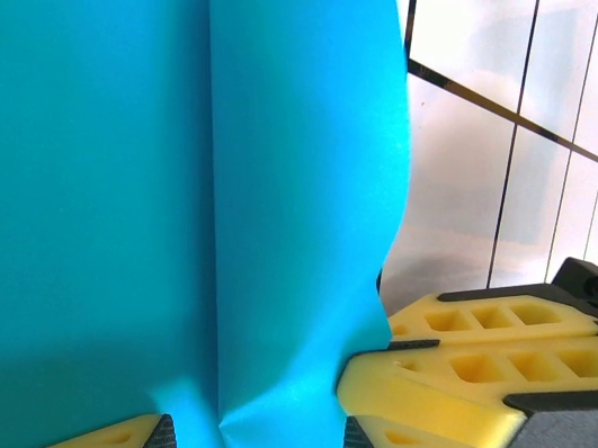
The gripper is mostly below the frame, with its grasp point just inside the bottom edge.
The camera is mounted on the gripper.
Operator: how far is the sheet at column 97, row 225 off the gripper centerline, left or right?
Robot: left 1.1 in
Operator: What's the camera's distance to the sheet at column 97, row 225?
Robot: about 3.0 in
